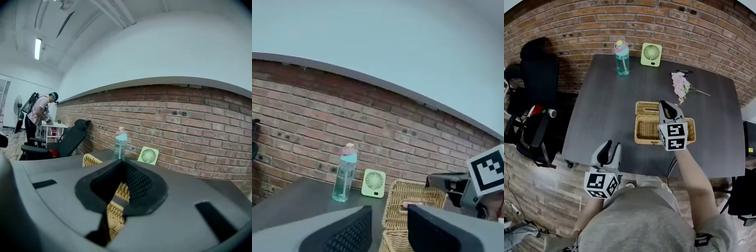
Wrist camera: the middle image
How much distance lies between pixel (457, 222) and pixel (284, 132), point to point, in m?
0.937 m
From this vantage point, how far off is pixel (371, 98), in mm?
853 mm
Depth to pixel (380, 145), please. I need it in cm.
81.4 cm
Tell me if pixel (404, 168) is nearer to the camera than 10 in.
No
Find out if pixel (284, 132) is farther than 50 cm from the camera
Yes
